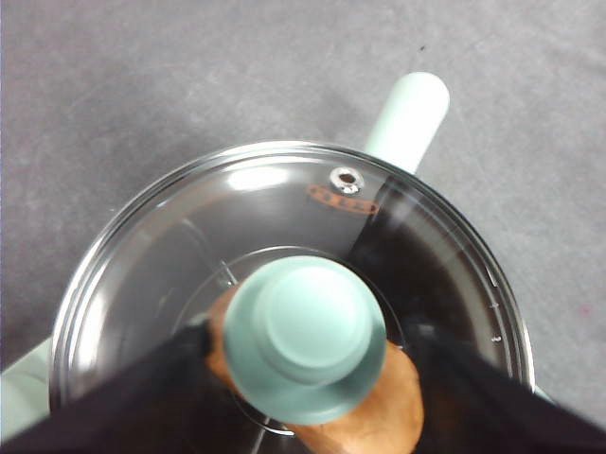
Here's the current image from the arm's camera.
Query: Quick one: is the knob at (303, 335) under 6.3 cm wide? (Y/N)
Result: Y.
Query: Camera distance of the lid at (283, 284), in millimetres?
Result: 111
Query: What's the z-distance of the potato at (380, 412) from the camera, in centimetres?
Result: 12.8
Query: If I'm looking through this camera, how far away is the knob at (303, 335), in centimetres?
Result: 10.7
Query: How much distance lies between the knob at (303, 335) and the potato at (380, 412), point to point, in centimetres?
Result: 4.1
